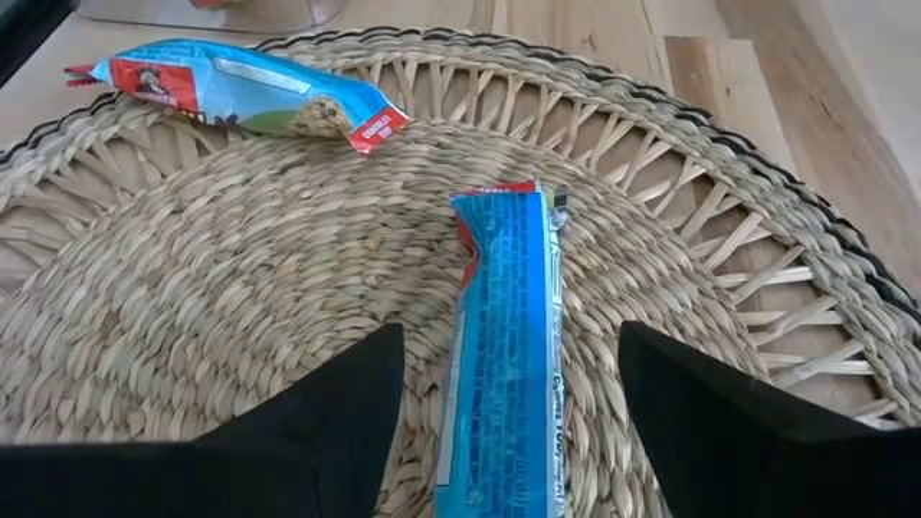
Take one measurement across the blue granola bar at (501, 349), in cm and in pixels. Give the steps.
True size ≈ 2.7 cm
Opposite edges: (454, 349), (559, 349)
Apparent size = 559 - 454 = 105 px
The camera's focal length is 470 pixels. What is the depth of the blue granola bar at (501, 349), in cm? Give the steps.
Distance = focal length × true size / apparent size = 470 × 2.7 / 105 = 12.1 cm
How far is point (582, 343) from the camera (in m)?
0.148
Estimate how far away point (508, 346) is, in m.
0.120
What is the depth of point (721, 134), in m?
0.197
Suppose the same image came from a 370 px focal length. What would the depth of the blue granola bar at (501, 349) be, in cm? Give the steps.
Distance = focal length × true size / apparent size = 370 × 2.7 / 105 = 9.5 cm
